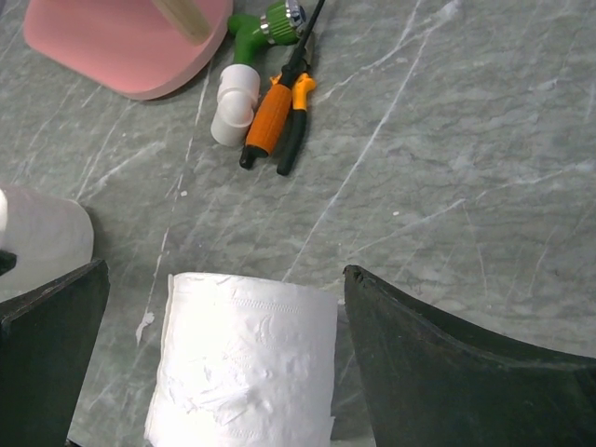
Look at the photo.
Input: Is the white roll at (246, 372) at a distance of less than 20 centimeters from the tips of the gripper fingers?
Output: Yes
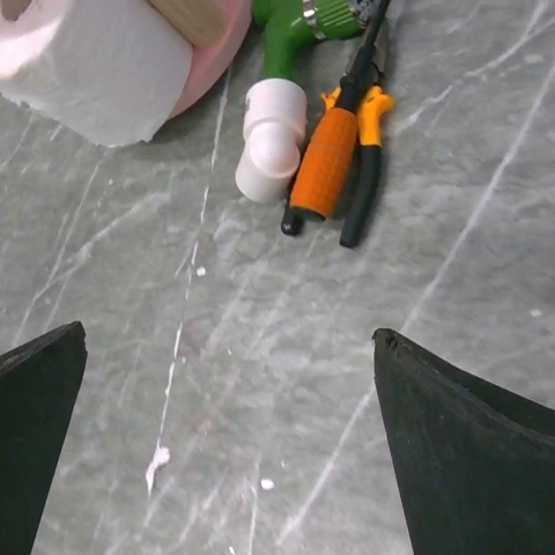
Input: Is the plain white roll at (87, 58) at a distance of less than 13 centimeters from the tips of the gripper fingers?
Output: No
